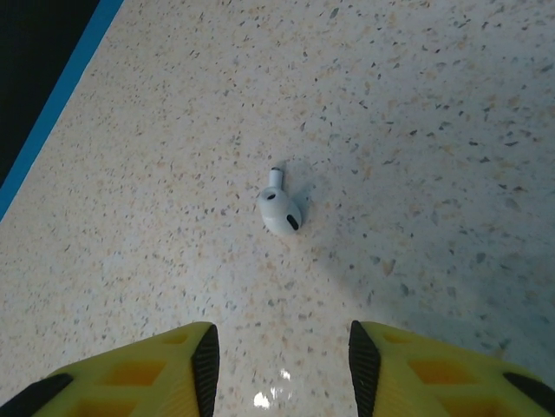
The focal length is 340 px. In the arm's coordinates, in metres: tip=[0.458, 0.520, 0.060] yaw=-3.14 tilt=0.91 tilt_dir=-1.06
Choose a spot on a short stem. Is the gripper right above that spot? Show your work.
Short stem: pixel (276, 179)
Going straight down, the gripper lands at: (342, 332)
Gap right in the picture ≈ -0.026 m
Gap up in the picture ≈ 0.065 m
Picture right, in the arm's axes = (cos(yaw), sin(yaw)) = (cos(-3.14), sin(-3.14)) = (-1.000, -0.002)
Picture up, in the arm's axes = (-sin(yaw), cos(yaw)) = (0.002, -1.000)
Move = gap right × picture right + gap up × picture up = -0.026 × (-1.000, -0.002) + 0.065 × (0.002, -1.000) = (0.026, -0.065) m
Goal = tip + move = (0.458, 0.520) + (0.026, -0.065) = (0.484, 0.455) m
Length of the move = √(0.026² + (-0.065)²) = 0.070 m
Lined up (within 0.02 m)? 0.070 ≥ 0.02, so no
